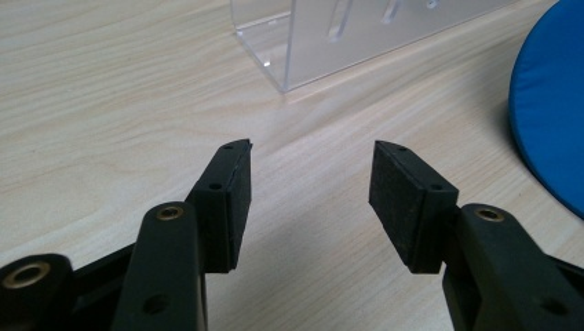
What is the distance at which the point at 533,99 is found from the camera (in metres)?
0.162

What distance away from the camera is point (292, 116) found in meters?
0.165

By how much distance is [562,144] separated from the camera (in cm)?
16.1

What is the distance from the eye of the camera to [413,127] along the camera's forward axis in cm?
17.0

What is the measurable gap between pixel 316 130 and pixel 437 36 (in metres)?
0.133

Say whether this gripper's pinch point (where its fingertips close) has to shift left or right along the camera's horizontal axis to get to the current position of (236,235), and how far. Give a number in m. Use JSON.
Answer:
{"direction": "left", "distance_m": 0.025}

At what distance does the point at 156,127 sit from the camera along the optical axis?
0.502ft

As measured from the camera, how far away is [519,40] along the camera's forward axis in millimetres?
226

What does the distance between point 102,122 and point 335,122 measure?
0.122 metres

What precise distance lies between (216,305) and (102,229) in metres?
0.058

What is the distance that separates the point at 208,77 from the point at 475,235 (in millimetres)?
156

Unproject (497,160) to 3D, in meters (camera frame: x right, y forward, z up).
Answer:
(0.113, 0.163, 0.003)

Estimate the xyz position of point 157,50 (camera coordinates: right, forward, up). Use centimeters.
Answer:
(-8.3, 18.3, 7.1)

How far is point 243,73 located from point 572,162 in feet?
0.617

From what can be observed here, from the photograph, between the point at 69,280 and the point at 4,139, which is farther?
the point at 4,139

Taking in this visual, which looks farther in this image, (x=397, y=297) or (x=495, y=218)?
(x=397, y=297)

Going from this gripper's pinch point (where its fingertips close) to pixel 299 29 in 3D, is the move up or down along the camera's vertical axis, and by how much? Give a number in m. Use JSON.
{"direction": "up", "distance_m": 0.065}

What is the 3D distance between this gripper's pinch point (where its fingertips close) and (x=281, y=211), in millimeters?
34

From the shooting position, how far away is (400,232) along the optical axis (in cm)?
9.0

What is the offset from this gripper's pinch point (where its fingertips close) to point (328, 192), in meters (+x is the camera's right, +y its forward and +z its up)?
(0.007, 0.032, -0.011)

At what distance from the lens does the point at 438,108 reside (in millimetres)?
180

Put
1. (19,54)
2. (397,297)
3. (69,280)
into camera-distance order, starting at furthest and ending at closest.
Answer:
(19,54), (397,297), (69,280)

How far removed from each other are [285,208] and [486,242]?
0.086 meters

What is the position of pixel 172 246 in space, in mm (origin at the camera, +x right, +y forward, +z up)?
(-24, 60, -16)

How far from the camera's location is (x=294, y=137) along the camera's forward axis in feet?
0.520

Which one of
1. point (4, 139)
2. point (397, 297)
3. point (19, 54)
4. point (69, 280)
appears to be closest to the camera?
point (69, 280)

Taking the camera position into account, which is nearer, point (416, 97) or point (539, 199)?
point (539, 199)
